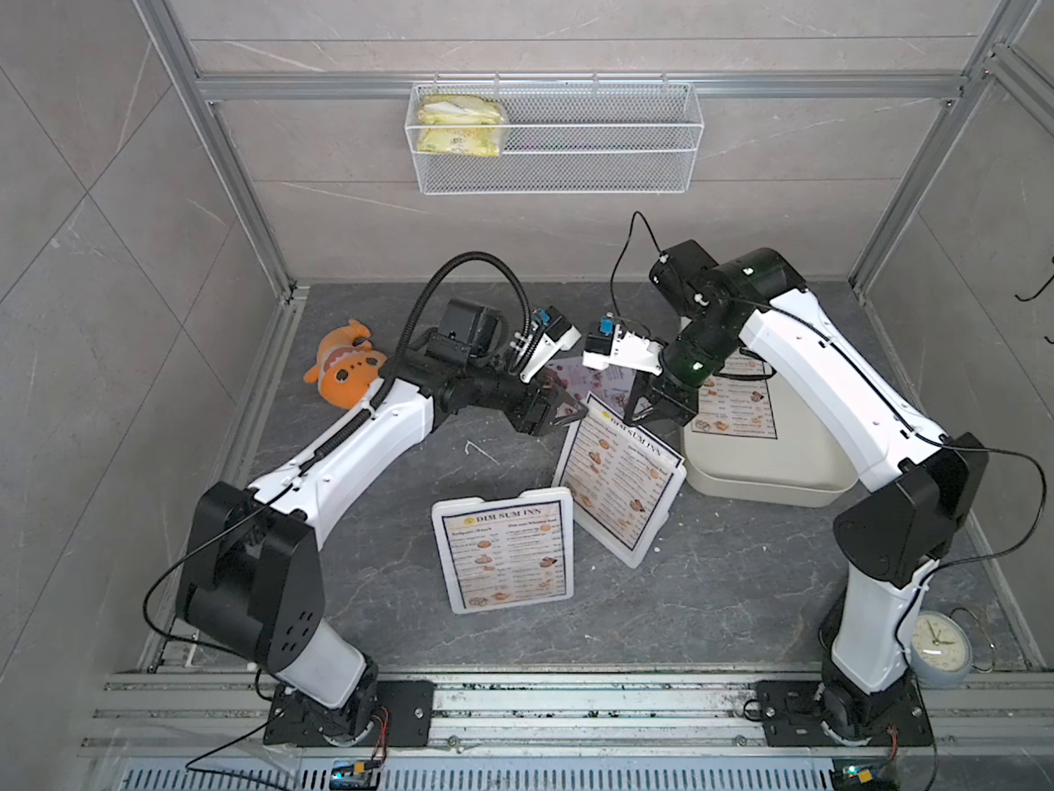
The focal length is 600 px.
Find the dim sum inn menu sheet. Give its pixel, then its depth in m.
(514, 554), 0.769 m
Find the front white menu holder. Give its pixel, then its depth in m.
(505, 553), 0.768 m
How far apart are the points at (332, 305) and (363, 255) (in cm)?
12.1
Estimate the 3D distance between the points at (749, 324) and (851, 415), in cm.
11.7
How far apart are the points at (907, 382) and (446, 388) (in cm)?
94.4
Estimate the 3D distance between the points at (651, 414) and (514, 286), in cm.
22.8
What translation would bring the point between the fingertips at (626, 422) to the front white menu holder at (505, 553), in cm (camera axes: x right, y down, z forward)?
-15.3, 16.6, 0.6
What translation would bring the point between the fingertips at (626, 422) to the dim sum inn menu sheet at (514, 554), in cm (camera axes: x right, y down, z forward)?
-14.0, 16.8, 0.8
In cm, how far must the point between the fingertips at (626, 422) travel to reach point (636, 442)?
3.0
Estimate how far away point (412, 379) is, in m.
0.609
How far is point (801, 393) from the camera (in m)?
0.546
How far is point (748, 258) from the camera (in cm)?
58.5
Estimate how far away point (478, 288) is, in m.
1.225
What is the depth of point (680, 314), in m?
0.677
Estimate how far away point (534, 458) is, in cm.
99.1
